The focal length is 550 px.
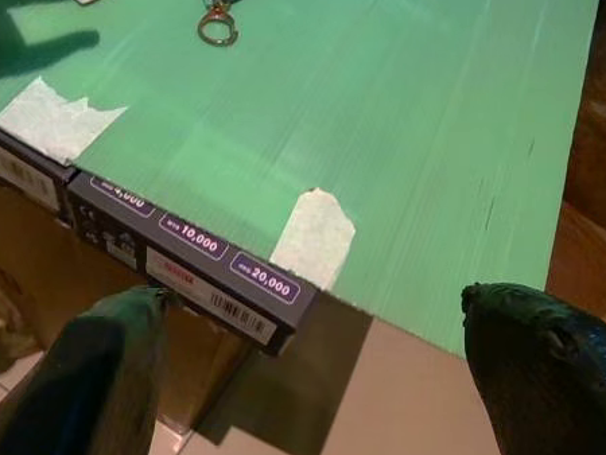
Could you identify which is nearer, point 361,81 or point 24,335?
point 361,81

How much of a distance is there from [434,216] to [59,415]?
0.836 ft

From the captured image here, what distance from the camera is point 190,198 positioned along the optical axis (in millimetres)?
266

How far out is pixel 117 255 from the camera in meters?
0.275

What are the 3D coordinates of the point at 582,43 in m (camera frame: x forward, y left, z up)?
(0.408, -0.205, 0.134)

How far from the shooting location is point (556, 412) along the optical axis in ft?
0.234

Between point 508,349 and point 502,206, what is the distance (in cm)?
23.8

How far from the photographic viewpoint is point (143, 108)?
0.938ft

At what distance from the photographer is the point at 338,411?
2.526 feet

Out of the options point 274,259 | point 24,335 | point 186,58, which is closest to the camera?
point 274,259

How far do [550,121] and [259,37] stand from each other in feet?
0.630

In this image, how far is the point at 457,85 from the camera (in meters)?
0.354

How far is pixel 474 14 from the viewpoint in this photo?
0.400 m

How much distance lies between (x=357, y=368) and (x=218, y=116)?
23.10 inches

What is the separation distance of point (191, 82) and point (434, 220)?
0.504 ft

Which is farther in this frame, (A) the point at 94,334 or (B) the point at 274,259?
(B) the point at 274,259

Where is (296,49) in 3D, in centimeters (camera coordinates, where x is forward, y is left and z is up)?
(33.6, 0.4, 11.0)

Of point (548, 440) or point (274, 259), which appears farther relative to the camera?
point (274, 259)

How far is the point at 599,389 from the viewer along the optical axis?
0.065 meters

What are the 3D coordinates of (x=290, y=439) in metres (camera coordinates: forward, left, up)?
(0.740, 0.018, -0.295)

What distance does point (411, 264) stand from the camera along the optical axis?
0.273 metres

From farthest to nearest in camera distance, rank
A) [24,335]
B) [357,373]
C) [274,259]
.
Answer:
[357,373], [24,335], [274,259]

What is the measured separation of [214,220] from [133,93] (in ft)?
0.290
